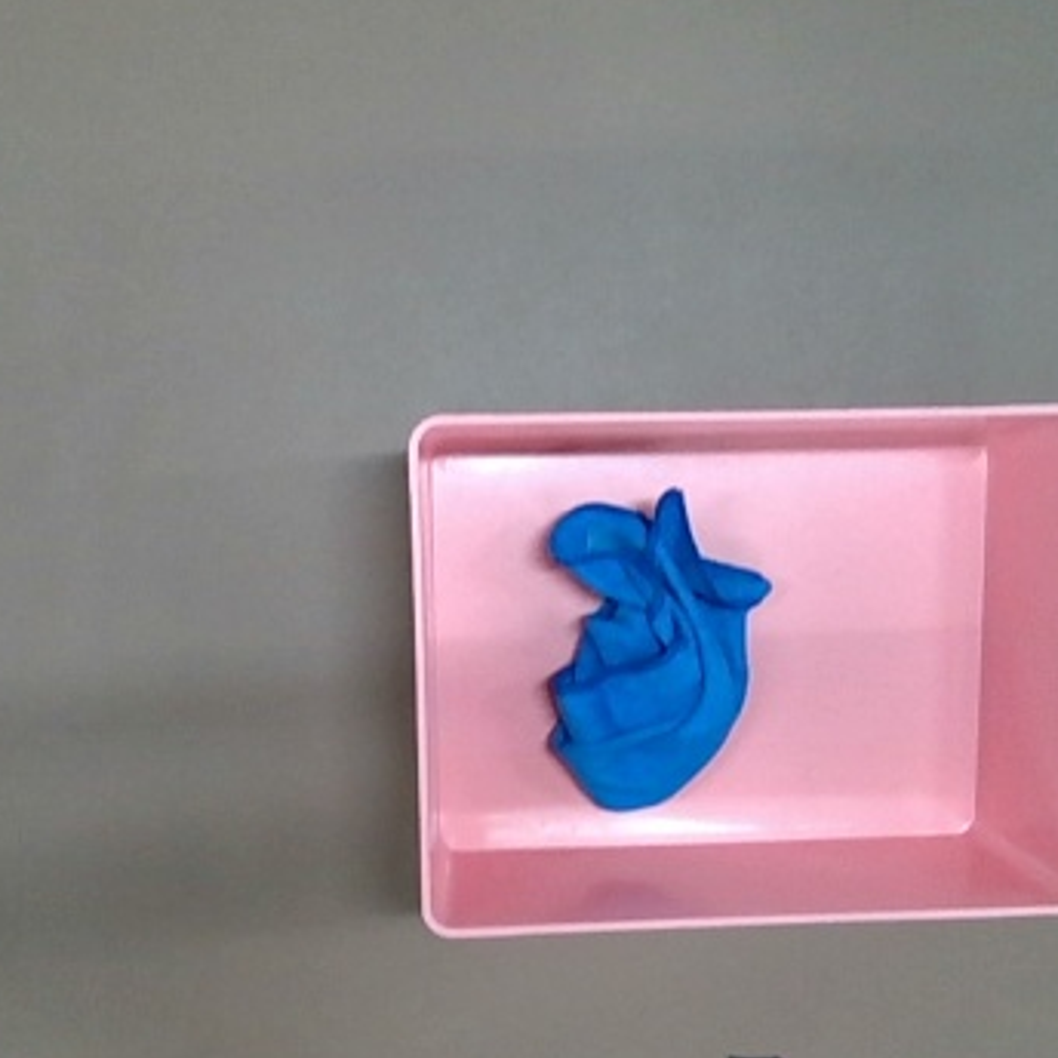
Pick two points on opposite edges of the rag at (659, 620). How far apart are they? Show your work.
Physical size ≈ 16.1 cm
Edge pixels: (659, 496), (659, 804)
Size in the image = 804 − 496 = 308 px
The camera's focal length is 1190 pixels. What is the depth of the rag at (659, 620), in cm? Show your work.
Distance = focal length × physical size / size in the image = 1190 × 16.1 / 308 = 62.2 cm
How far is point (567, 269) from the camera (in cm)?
61.4
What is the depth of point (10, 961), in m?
0.655
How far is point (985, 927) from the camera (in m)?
0.669
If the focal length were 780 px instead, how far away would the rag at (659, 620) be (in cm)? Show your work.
Distance = focal length × physical size / size in the image = 780 × 16.1 / 308 = 40.8 cm
